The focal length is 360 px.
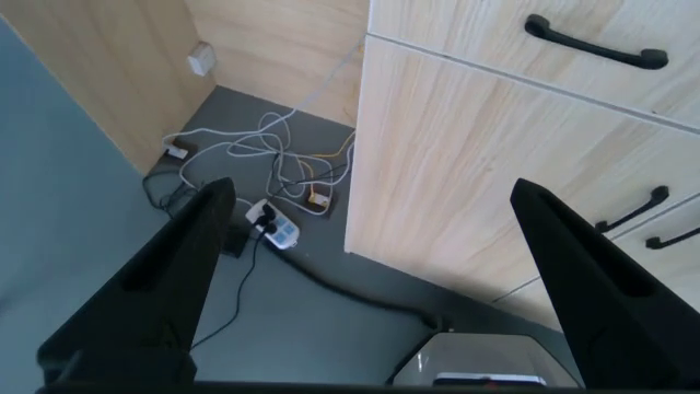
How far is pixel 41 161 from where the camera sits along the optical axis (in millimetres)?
1038

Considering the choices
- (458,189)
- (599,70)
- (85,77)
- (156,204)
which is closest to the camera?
(599,70)

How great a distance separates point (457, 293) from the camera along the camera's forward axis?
93.5 centimetres

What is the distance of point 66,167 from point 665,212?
1.361 m

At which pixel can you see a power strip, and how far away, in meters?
(278, 221), 0.982 meters

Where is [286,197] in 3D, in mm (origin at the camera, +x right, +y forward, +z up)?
(-176, 1028, 17)

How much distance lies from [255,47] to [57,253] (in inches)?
29.68

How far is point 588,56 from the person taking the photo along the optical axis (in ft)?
1.064

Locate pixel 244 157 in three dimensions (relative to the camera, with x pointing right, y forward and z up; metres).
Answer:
(-0.309, 1.073, 0.140)

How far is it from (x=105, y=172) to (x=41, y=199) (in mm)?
173

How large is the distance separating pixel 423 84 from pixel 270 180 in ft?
2.319

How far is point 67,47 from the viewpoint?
2.380ft

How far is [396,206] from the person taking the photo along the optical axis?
670 mm

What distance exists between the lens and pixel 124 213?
3.221 feet

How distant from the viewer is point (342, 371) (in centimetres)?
84.6

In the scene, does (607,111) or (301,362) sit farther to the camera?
(301,362)

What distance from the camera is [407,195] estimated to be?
2.049 ft

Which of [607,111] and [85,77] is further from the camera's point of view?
[85,77]
